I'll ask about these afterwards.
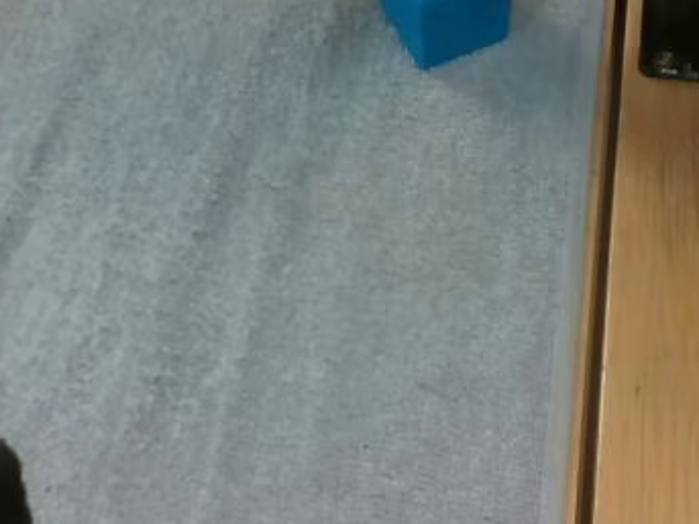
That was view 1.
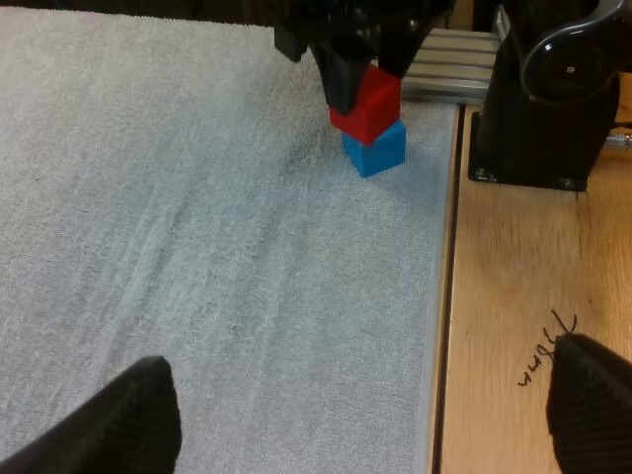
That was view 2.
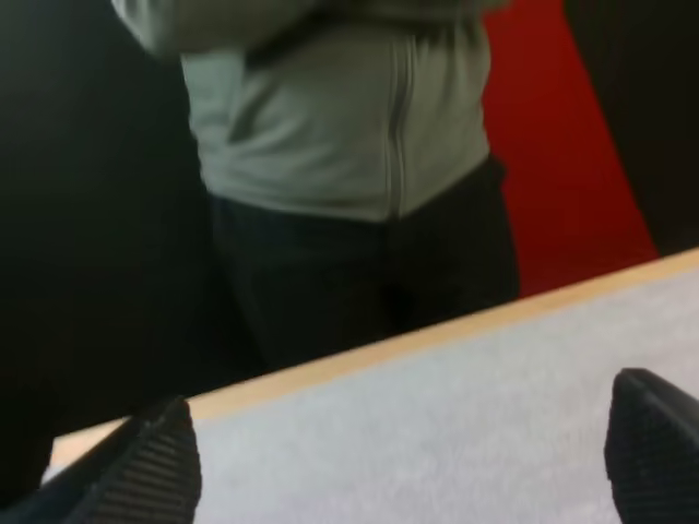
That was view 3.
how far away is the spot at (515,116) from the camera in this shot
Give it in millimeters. 1002 mm
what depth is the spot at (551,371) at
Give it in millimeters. 606 mm
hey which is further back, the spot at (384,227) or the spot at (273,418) the spot at (384,227)
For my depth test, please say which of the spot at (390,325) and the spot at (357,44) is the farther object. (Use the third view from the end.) the spot at (357,44)
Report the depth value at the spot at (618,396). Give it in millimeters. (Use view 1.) 421 mm
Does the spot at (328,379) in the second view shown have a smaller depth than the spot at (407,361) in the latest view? yes
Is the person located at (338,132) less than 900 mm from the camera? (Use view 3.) yes
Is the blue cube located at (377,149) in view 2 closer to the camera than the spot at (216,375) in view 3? yes
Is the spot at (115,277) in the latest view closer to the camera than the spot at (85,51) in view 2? no
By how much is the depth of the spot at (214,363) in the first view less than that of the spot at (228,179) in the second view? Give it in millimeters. 75 mm
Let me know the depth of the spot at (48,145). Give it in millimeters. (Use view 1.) 490 mm
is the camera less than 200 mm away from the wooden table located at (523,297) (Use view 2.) no
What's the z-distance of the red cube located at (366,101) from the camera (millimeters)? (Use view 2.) 436 mm
